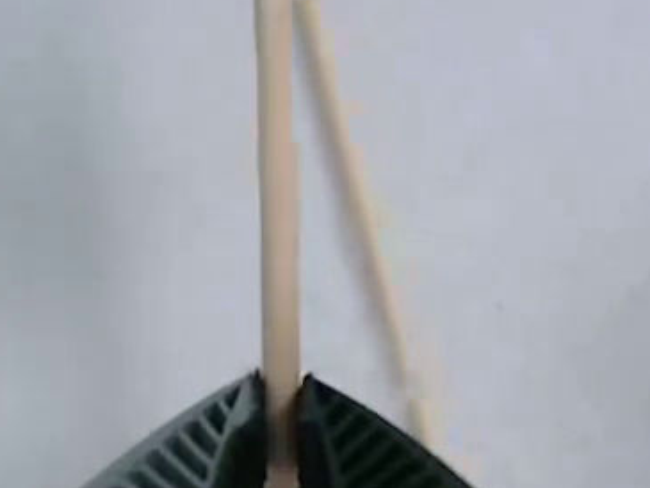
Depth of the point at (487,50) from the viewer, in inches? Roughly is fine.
7 in
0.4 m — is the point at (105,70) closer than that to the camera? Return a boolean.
true
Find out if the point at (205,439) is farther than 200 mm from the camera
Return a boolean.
false
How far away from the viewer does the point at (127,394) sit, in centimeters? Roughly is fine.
20 cm
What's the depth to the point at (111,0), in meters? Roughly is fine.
0.19 m
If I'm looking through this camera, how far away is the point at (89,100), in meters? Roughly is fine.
0.19 m
